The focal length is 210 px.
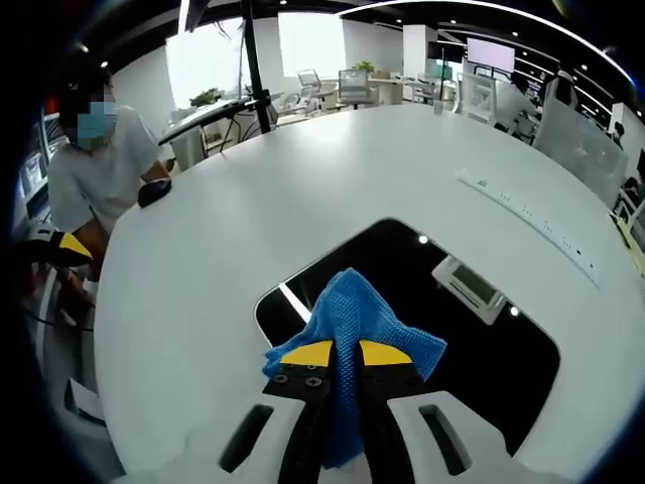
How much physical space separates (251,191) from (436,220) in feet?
0.839

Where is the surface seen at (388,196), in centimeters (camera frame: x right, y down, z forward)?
(6.9, -6.2, 25.6)

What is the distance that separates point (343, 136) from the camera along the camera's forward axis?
0.422 metres

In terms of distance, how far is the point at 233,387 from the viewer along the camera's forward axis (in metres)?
0.118

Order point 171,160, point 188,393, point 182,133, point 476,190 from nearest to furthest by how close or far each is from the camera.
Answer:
point 188,393
point 476,190
point 182,133
point 171,160

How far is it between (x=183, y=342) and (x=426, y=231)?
0.262 metres

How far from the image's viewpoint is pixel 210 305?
168 mm

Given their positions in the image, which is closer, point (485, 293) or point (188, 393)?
point (188, 393)

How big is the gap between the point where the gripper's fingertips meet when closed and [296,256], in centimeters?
9.7

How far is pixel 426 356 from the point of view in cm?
10.4

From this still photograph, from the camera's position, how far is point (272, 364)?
10.9 centimetres

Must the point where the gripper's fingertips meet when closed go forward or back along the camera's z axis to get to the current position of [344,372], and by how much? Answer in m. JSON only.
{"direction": "back", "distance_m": 0.031}

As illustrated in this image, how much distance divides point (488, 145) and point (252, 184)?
22.52 inches

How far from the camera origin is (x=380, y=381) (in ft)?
0.237

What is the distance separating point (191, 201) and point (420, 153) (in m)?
0.419

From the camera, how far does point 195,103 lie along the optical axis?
169.7cm

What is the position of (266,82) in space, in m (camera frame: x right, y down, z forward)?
(-1.305, -3.201, 3.101)

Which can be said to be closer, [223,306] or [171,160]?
[223,306]

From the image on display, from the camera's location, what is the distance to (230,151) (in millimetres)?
453

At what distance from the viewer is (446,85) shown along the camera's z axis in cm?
266.2

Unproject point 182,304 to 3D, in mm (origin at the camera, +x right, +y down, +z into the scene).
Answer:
(-150, 58, 168)

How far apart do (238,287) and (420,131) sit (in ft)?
1.691

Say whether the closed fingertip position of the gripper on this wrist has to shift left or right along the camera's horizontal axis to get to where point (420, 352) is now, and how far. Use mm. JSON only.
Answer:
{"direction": "right", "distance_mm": 40}

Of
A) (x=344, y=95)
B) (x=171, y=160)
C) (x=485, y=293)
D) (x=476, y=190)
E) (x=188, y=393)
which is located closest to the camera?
(x=188, y=393)

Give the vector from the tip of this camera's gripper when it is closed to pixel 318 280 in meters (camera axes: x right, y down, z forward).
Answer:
(-0.023, -0.026, 0.046)

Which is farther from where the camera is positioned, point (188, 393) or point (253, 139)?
point (253, 139)

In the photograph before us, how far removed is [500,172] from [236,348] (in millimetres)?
487
